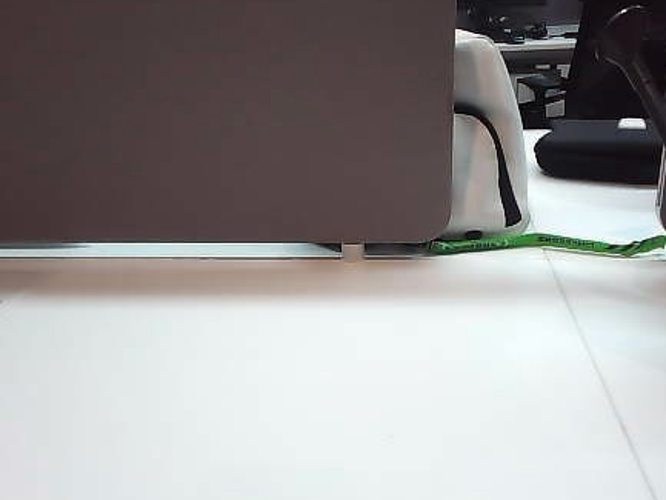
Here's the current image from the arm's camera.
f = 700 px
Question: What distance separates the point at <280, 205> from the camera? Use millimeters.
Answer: I'd estimate 709 millimeters.

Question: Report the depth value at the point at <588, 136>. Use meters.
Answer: It's about 1.057 meters away.

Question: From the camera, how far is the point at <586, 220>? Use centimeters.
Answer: Looks like 82.9 centimeters.

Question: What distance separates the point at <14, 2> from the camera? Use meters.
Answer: It's about 0.666 meters away.

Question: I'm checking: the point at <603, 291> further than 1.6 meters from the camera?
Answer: No.

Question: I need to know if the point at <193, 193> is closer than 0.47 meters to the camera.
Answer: No.

